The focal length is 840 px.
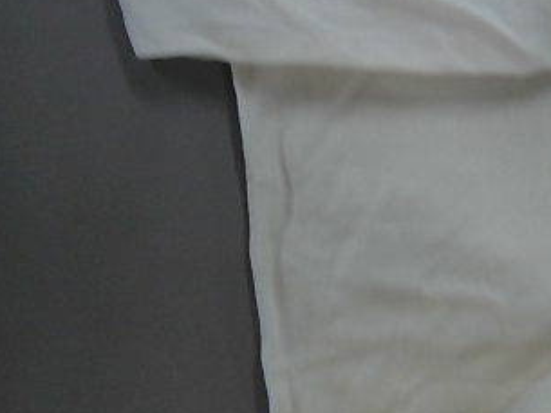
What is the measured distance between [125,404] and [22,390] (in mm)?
37

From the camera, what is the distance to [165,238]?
0.324 m

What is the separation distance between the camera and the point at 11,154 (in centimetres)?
32.9

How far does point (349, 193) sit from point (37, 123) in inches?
4.70

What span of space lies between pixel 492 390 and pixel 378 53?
136 mm

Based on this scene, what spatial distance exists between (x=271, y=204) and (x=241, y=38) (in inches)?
2.49

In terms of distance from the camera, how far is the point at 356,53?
0.318 meters

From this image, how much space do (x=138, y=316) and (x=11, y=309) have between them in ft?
0.148

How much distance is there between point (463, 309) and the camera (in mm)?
310

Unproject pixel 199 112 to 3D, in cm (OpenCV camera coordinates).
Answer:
(-2.8, -3.6, 32.6)

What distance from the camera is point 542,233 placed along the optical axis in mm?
317

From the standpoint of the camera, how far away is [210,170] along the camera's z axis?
1.065 ft

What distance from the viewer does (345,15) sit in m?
0.318

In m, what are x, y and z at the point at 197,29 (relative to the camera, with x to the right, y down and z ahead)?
(-0.028, -0.066, 0.320)

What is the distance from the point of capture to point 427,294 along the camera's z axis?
0.311m

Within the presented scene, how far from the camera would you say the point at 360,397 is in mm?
310

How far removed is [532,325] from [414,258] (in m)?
0.052

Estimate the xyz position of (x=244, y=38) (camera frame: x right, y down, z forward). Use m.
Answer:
(-0.011, -0.063, 0.318)
